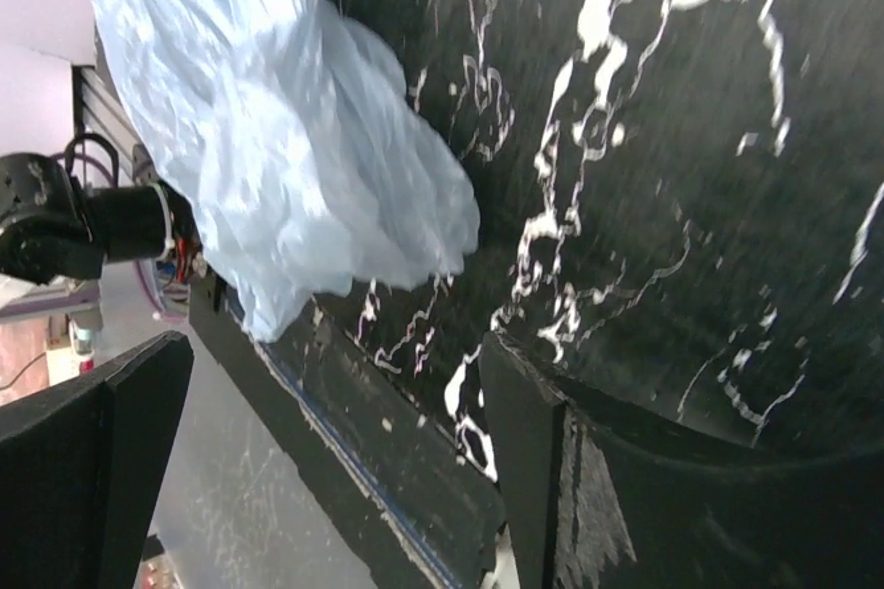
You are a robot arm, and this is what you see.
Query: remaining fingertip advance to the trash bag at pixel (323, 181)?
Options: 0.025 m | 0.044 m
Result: 0.044 m
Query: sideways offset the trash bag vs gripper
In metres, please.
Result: 0.002 m to the left
